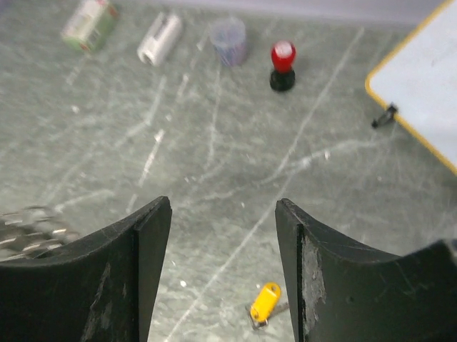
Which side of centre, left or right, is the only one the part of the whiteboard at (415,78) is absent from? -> left
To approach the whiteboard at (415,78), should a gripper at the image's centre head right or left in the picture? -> right
